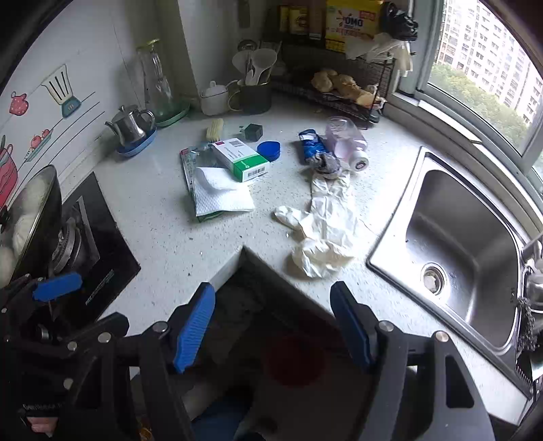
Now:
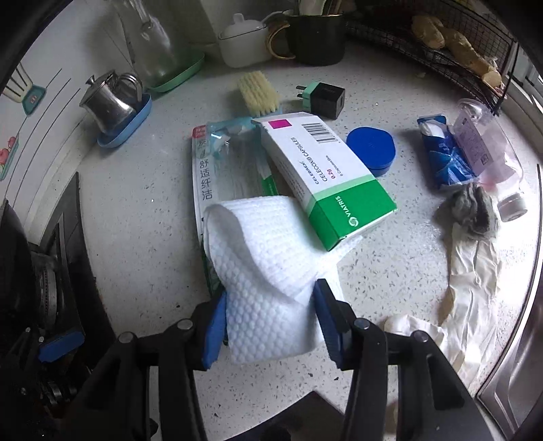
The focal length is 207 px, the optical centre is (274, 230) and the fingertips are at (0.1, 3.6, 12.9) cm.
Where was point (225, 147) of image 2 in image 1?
[199, 156]
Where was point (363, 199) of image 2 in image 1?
[252, 160]
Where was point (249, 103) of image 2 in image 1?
[207, 135]
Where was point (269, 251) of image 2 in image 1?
[213, 180]
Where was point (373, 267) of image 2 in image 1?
[268, 192]
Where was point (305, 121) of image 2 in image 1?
[231, 140]
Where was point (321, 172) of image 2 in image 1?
[235, 155]
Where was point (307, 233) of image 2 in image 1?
[232, 177]
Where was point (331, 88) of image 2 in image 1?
[256, 125]
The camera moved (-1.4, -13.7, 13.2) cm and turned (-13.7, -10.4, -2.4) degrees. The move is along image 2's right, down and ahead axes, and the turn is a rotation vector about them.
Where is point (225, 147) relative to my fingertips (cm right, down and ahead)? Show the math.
In image 1: (199, 156)
Lens distortion: too large to triangulate
Depth by eye ≈ 19.2 cm
Right of the camera ≈ -4.9 cm
Down from the camera ≈ -8.3 cm
Offset = (right, down, depth) − fingertips = (-4.9, -8.3, 19.2) − (0.1, 3.6, 12.9) = (-5.0, -11.9, 6.3) cm
Between the fingers? no
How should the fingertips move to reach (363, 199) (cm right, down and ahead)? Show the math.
In image 1: (252, 160)
Lens distortion: small
Without the rotation = (252, 160) rotated by (13.7, 10.4, 2.4) degrees = (294, 99)
Parallax in y = 99 − 199 = -100 px
Pixels from centre = 99 − 230 = -131 px
Depth = (focal length × move down − pixels from centre × move ahead) ÷ parallax = (207 × (-13.7) − (-131) × 13.2) ÷ (-100) = (-2835.9 − (-1729.2)) ÷ (-100) = -1106.7 ÷ (-100) = 11.1 cm
Right of the camera ≈ 5.2 cm
Down from the camera ≈ -1.8 cm
Offset = (right, down, depth) − fingertips = (5.2, -1.8, 11.1) − (0.1, 3.6, 12.9) = (5.1, -5.4, -1.8) cm
Between the fingers? no
